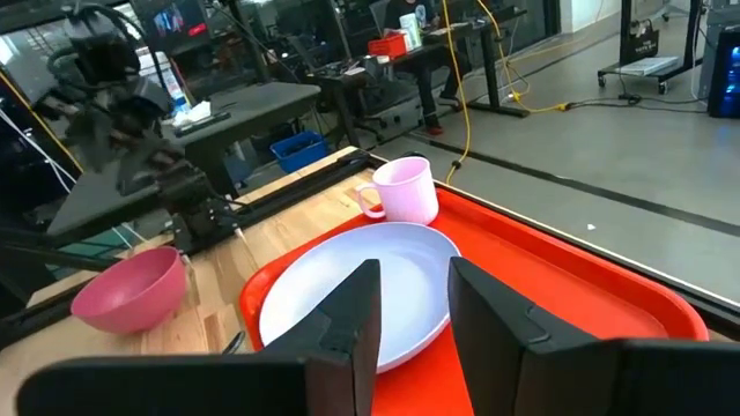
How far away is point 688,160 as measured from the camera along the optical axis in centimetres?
199.8

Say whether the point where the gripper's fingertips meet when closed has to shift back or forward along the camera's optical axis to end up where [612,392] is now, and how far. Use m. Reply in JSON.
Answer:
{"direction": "back", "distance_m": 0.068}

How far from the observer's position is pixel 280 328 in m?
0.442

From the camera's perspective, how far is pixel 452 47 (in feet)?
8.839

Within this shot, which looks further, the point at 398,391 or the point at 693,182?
the point at 693,182

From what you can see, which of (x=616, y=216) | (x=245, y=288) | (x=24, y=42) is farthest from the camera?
(x=24, y=42)

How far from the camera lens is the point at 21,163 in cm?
283.2

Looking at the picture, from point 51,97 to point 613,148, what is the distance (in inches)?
103.86

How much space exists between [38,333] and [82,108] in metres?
0.426

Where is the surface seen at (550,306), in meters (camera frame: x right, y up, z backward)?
(0.181, -0.102, -0.387)

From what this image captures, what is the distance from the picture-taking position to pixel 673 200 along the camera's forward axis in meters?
1.762

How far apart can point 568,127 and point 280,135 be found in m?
2.499

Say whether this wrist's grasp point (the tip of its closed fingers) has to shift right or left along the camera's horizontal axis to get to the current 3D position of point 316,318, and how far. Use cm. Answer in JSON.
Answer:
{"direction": "left", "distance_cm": 2.2}

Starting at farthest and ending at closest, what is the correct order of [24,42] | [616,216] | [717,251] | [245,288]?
[24,42] > [616,216] > [717,251] > [245,288]

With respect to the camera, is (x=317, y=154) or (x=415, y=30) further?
(x=317, y=154)

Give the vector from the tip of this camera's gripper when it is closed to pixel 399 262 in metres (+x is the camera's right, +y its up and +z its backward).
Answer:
(0.021, -0.054, -0.398)

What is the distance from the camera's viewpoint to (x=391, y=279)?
485 millimetres

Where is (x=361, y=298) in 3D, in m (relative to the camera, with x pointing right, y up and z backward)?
(-0.003, -0.018, -0.077)

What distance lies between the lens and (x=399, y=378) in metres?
0.365

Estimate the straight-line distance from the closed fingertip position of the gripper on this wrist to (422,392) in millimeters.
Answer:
282

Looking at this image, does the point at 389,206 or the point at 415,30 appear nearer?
the point at 389,206

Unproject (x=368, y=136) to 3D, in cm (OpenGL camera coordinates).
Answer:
(-7.9, 70.8, -369.8)

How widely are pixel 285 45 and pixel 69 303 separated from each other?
3.081m

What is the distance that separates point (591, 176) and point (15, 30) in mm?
3824

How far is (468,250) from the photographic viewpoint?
1.652 ft

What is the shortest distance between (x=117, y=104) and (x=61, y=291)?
0.455 meters

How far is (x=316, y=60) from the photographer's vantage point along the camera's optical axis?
10.650 ft
